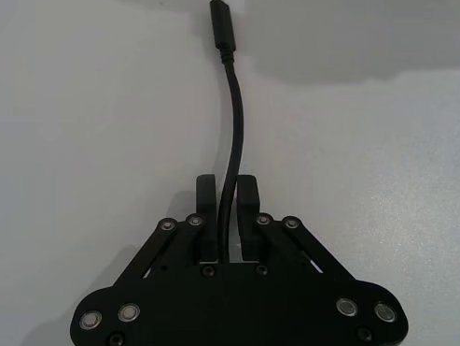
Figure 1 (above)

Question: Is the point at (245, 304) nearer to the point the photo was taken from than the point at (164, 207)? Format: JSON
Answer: {"value": true}

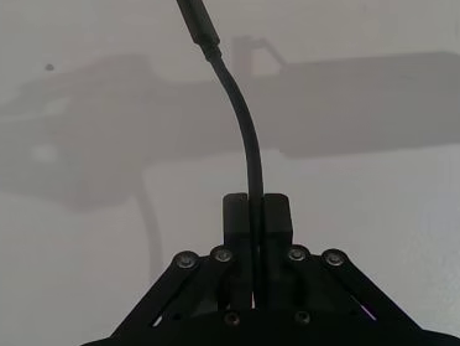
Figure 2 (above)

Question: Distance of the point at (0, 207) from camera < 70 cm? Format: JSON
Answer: {"value": true}

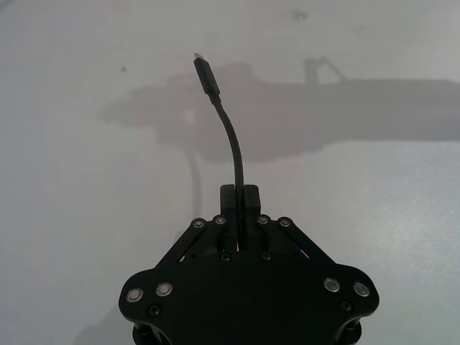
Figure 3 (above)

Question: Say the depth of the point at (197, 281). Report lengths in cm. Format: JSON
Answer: {"value_cm": 10.4}

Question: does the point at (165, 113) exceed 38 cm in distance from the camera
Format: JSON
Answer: {"value": false}

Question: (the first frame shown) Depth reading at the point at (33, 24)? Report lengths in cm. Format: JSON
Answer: {"value_cm": 21.7}

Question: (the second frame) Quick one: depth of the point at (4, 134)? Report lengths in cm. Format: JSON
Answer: {"value_cm": 29.7}

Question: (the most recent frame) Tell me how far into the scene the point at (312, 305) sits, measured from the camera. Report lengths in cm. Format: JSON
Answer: {"value_cm": 9.5}

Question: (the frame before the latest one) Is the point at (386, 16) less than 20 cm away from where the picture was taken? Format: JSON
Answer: {"value": false}

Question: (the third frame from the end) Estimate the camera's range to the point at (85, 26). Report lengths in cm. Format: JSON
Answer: {"value_cm": 21.8}

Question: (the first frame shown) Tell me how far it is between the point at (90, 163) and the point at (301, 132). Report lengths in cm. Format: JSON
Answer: {"value_cm": 11.4}

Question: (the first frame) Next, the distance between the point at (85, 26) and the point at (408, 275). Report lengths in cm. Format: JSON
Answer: {"value_cm": 22.3}

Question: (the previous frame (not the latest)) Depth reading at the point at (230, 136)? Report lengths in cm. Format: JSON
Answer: {"value_cm": 27.9}

